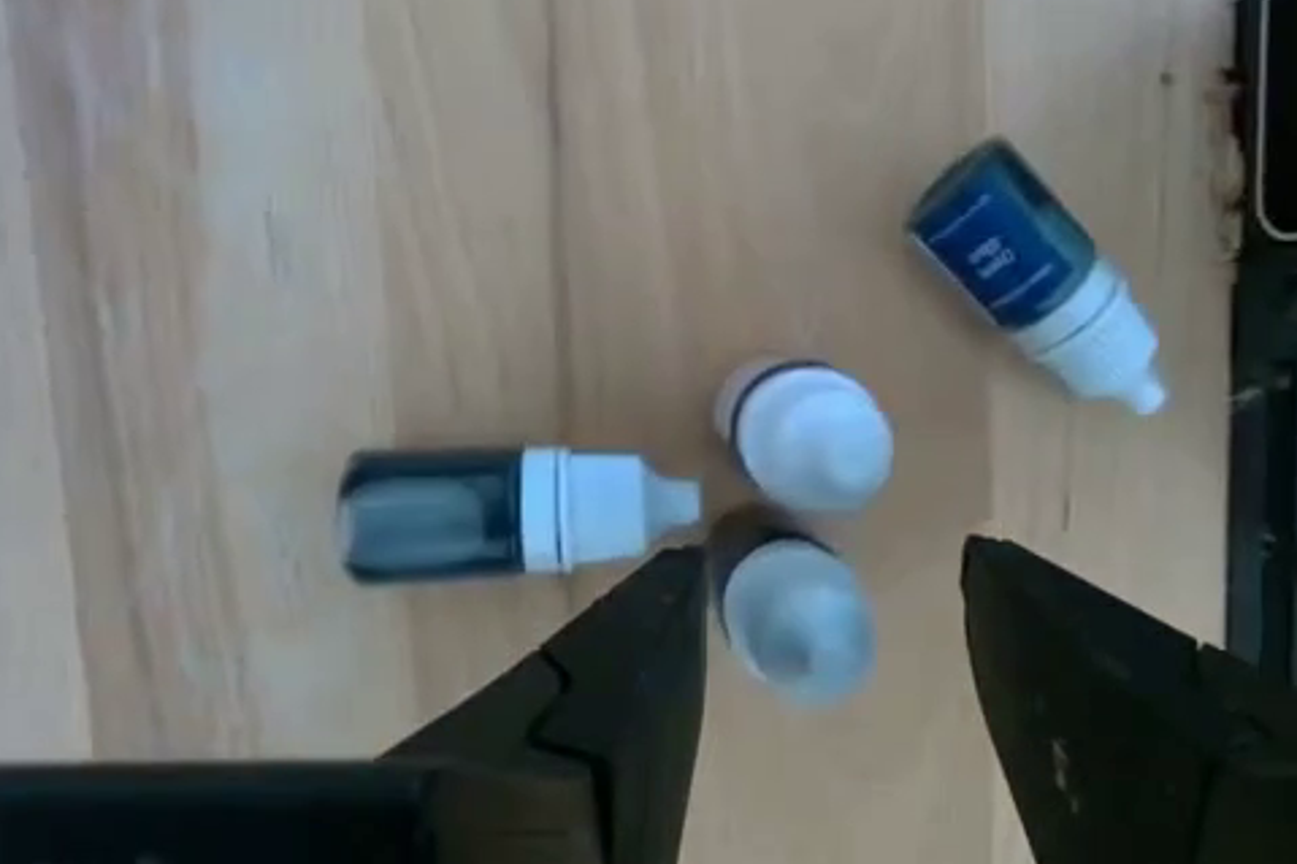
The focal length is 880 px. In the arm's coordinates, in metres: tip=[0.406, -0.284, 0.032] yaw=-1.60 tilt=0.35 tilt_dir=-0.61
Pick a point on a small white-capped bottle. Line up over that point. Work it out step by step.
Small white-capped bottle: at (805, 426)
Spot straight below the gripper: (829, 563)
Error right in the image ≈ -0.005 m
Error up in the image ≈ 0.017 m
Image right, in the arm's axes = (cos(yaw), sin(yaw)) = (cos(-1.60), sin(-1.60)) = (-0.029, -1.000)
Image up, in the arm's axes = (-sin(yaw), cos(yaw)) = (1.000, -0.029)
Move = error right · image right + error up · image up = -0.005 · (-0.029, -1.000) + 0.017 · (1.000, -0.029) = (0.017, 0.005) m
New position = tip + move = (0.406, -0.284) + (0.017, 0.005) = (0.423, -0.279) m
Length of the move = √(0.017² + 0.005²) = 0.018 m
Already lined up (within 0.02 m)? 0.018 < 0.02, so yes
